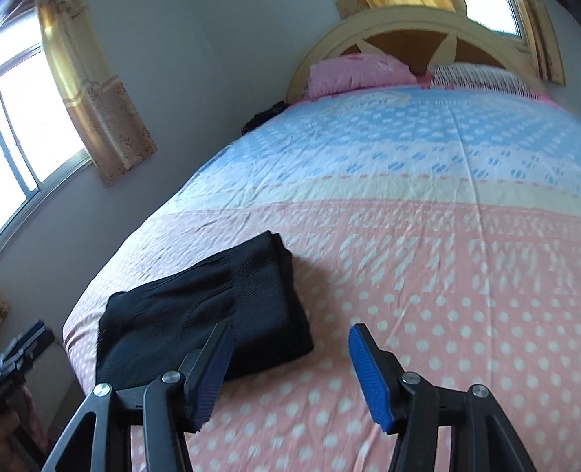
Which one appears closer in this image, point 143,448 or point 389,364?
point 389,364

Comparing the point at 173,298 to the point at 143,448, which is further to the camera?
the point at 173,298

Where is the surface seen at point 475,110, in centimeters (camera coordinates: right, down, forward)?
(57.0, -41.4, 55.0)

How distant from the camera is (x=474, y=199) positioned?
0.881 feet

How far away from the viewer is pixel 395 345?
6.88 inches

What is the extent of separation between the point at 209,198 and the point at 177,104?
1337 mm

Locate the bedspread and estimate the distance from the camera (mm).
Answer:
(450, 268), 209 mm

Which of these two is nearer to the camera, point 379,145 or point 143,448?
point 143,448

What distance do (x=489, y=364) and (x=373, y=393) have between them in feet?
0.457

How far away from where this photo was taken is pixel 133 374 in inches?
7.59

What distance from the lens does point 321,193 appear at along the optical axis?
0.392 m

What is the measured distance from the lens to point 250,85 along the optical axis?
1.773m

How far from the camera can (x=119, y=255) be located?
20.10 inches

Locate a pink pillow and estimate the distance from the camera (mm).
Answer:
(360, 73), 1057 mm

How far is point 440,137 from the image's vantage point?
0.442 metres

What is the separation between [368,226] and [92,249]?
53.54 inches

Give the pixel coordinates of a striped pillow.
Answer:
(478, 77)

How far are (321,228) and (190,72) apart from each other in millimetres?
1852

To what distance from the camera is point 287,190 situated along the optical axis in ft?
1.441

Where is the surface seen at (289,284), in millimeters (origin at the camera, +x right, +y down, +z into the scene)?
(-1, 42, 217)
